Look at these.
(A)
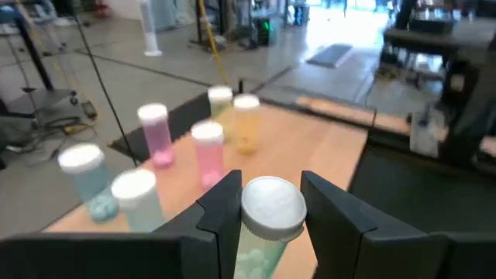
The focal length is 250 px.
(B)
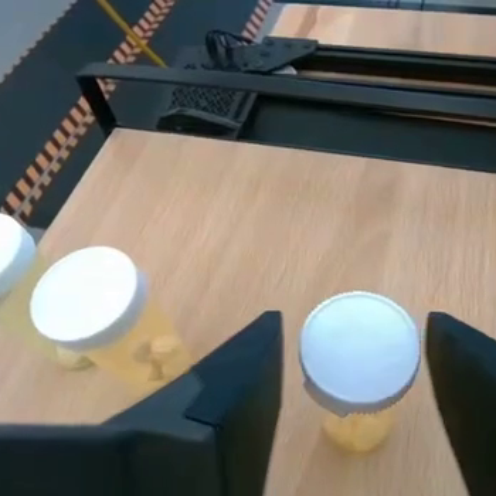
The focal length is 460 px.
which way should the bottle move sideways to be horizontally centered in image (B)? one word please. Right.
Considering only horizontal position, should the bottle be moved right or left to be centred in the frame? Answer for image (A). Right.
